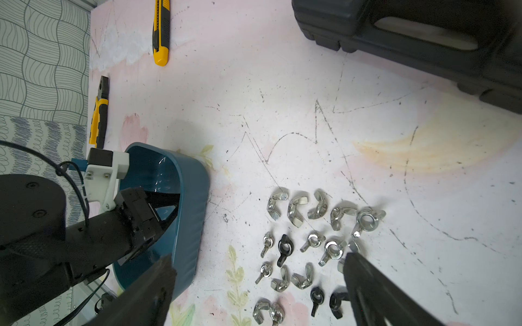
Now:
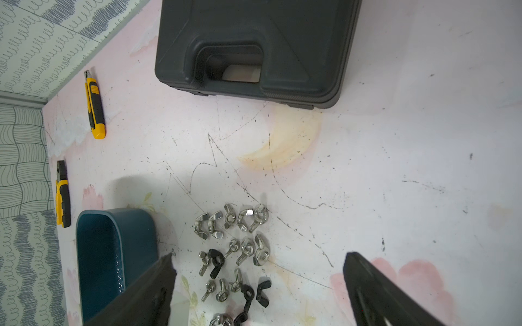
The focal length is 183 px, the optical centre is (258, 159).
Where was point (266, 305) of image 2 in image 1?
[338, 317]
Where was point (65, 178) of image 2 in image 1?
[106, 98]
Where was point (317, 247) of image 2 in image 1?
[440, 283]
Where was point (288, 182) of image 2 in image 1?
[425, 196]
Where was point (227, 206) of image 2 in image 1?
[319, 194]
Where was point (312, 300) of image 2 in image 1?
out of view
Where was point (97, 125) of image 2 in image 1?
[161, 48]
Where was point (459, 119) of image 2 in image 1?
out of view
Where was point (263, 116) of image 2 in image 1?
[416, 101]
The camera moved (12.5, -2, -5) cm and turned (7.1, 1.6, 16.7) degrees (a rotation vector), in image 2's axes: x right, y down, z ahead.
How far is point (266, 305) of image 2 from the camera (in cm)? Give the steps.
Match in image 1: (338, 317)
Lens distortion: small, but non-square pixels can throw off triangulation
Depth: about 24.3 cm
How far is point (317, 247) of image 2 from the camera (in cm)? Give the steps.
Match in image 1: (440, 283)
Lens distortion: small, but non-square pixels can throw off triangulation
Depth: about 21.6 cm
